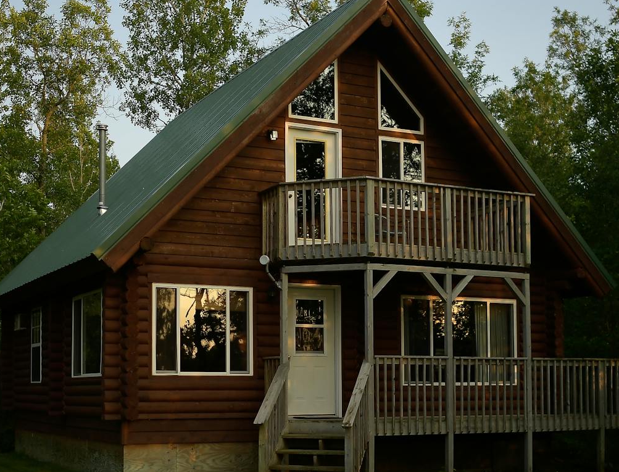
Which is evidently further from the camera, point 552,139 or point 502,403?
point 552,139

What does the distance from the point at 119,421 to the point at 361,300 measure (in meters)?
5.08

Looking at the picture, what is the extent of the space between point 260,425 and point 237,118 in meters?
5.22

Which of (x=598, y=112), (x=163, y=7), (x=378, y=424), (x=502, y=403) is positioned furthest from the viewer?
(x=163, y=7)

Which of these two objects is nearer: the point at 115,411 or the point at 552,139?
the point at 115,411

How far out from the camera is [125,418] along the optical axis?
17.5 metres

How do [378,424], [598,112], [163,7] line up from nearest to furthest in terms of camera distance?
[378,424] → [598,112] → [163,7]

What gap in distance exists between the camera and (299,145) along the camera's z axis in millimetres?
19810

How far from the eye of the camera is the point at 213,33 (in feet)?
133

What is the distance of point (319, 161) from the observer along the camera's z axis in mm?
19929

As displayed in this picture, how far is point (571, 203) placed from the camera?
31110 mm

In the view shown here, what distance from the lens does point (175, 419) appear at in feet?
58.7

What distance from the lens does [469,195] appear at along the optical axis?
18.7 m

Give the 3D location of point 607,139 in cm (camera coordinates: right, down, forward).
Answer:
(913, -295, 3162)

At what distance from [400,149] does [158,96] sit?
23.4 m

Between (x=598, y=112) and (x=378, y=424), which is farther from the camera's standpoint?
(x=598, y=112)

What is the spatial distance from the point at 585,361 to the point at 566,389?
5.84 ft

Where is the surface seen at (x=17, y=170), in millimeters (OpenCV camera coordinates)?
(-11877, -2662, 42296)

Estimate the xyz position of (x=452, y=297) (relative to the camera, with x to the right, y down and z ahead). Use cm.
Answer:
(250, 108, 1814)

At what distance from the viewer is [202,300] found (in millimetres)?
18364

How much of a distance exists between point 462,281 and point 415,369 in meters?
1.79

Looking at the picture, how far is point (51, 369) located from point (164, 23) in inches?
889

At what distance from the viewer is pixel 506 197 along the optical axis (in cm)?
1919
